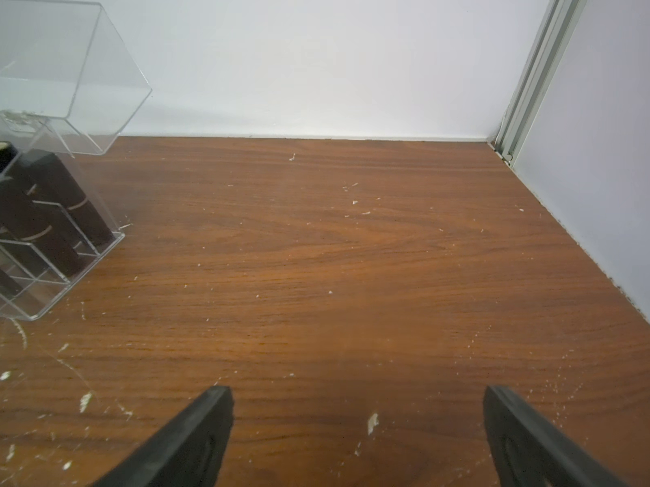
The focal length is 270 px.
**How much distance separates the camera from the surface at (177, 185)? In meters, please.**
0.351 meters.

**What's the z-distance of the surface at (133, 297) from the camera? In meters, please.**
0.228 meters.

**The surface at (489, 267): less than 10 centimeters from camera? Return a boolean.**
False

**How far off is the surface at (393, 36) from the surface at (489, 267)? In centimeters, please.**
30.8 centimeters.

